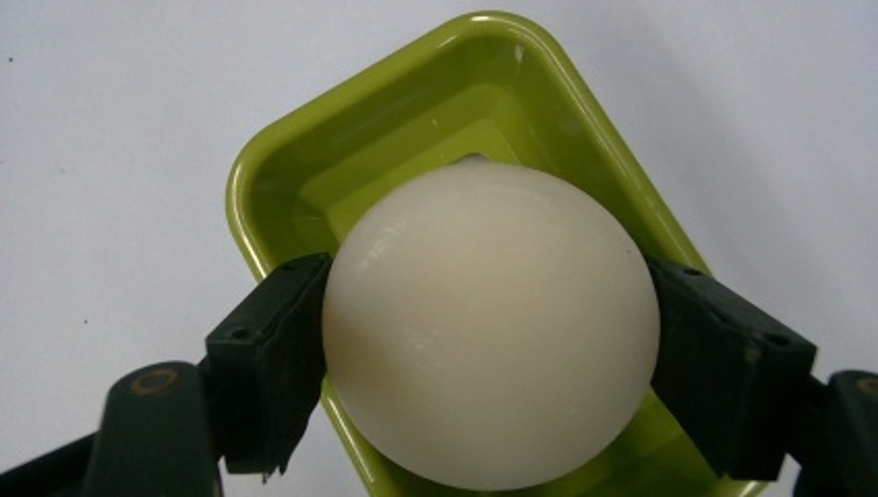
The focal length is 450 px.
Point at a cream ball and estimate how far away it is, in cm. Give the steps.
Location: (491, 307)
Edge pixels: (324, 326), (657, 326)
Apparent size = 657 - 324 = 333 px
Physical size: about 5.8 cm
Depth = focal length * physical size / apparent size = 450 * 5.8 / 333 = 7.8 cm
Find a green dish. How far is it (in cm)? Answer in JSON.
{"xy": [479, 92], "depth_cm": 12.6}
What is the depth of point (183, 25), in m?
0.16
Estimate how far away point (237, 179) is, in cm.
10.8
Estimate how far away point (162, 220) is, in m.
0.15
